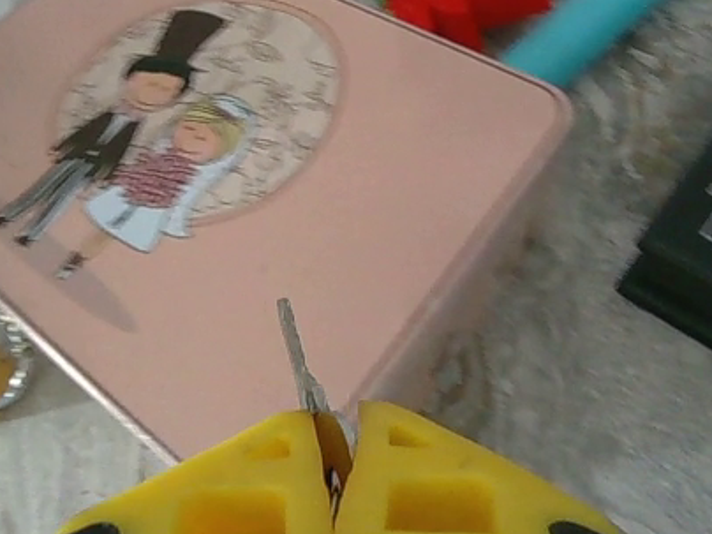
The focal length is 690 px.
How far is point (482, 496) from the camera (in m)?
0.069
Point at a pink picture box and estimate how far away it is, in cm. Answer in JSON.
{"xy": [191, 120], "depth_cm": 26.4}
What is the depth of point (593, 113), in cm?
34.3
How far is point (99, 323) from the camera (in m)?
0.222
